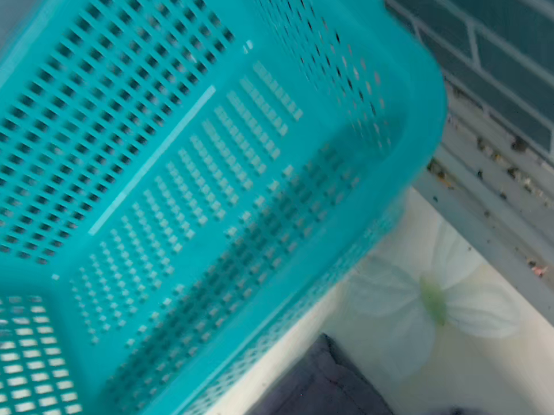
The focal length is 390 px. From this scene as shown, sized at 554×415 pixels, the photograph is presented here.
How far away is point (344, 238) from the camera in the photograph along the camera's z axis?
0.473 ft

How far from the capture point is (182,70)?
0.346 m

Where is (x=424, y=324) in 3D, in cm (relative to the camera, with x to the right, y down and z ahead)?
(8.8, 6.5, 21.5)

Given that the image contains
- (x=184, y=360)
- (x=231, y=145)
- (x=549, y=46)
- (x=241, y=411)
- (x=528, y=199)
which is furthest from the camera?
(x=231, y=145)

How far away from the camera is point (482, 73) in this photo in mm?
232

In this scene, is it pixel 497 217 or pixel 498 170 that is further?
pixel 498 170

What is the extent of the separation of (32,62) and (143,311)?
175mm

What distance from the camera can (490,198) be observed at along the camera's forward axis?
23.2 centimetres

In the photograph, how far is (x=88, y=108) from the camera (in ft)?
1.120

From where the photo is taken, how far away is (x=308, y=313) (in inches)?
10.17

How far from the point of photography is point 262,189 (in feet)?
1.004

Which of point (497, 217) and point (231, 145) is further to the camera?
point (231, 145)

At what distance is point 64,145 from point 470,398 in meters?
0.336

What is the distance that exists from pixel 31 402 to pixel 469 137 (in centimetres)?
37.6

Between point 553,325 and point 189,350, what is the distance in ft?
0.819

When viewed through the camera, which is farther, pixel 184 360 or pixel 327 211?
pixel 184 360

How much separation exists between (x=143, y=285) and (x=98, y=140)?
0.112 m

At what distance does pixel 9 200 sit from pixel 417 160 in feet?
1.107

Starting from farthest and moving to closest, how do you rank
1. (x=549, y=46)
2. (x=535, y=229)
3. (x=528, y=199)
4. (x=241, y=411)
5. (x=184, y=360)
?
(x=184, y=360) → (x=241, y=411) → (x=528, y=199) → (x=535, y=229) → (x=549, y=46)

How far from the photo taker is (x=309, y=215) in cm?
27.7

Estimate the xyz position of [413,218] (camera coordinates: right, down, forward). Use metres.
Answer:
(0.087, 0.006, 0.237)

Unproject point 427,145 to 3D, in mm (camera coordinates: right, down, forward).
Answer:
(54, -21, 135)

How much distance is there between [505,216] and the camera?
22.4cm
